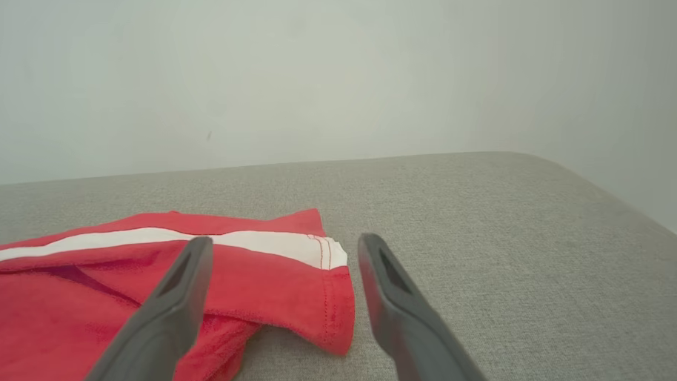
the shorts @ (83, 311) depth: 16.7 centimeters.
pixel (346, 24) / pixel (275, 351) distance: 51.8 centimeters.
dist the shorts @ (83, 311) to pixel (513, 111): 68.8 centimeters.
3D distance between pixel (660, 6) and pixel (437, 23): 35.7 centimeters.
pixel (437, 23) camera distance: 60.1 centimeters.
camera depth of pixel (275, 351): 19.9 centimeters.
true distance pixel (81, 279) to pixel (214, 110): 46.5 centimeters.
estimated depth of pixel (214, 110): 60.7 centimeters.
